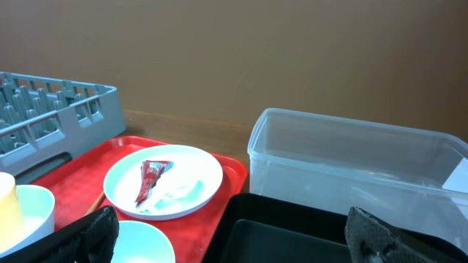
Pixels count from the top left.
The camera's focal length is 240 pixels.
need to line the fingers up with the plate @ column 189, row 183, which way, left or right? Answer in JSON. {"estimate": "left"}
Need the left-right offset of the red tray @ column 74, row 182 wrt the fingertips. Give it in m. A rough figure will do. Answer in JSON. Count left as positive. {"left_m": 0.26}
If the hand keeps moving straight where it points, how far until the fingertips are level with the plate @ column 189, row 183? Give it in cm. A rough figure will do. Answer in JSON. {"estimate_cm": 25}
